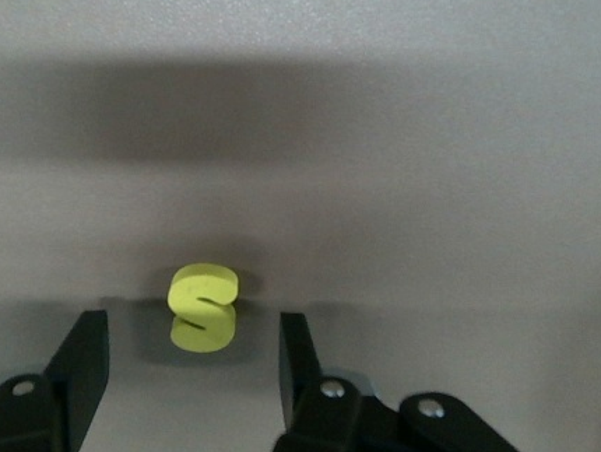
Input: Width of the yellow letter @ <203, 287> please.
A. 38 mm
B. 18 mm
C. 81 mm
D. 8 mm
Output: B
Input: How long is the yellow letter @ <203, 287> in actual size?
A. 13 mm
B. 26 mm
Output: B
